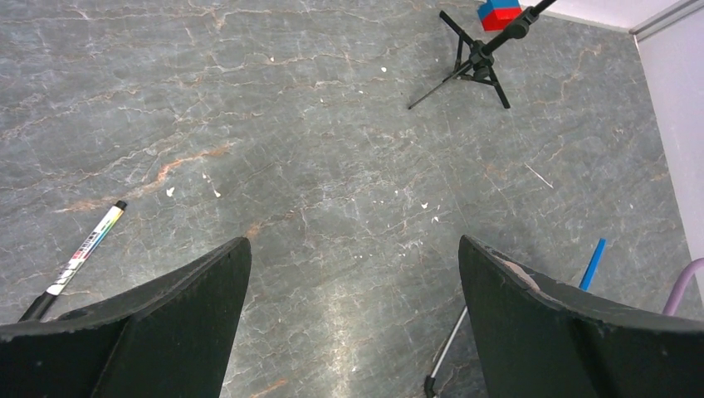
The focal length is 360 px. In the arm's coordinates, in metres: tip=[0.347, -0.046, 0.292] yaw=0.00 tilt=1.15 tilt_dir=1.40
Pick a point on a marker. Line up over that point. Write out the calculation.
Marker: at (42, 303)
Spot straight below the gripper: (267, 272)
Gap right in the image ≈ -0.199 m
Gap up in the image ≈ -0.030 m
Image right, in the arm's axes = (cos(yaw), sin(yaw)) = (cos(0.00), sin(0.00)) = (1.000, 0.000)
Image up, in the arm's axes = (-sin(yaw), cos(yaw)) = (0.000, 1.000)
Move = gap right × image right + gap up × image up = -0.199 × (1.000, 0.000) + (-0.030) × (0.000, 1.000) = (-0.199, -0.030) m
New position = tip + move = (0.347, -0.046) + (-0.199, -0.030) = (0.148, -0.076) m
Length of the move = √((-0.199)² + (-0.030)²) = 0.201 m
Lined up already (within 0.02 m)? 0.201 ≥ 0.02, so no
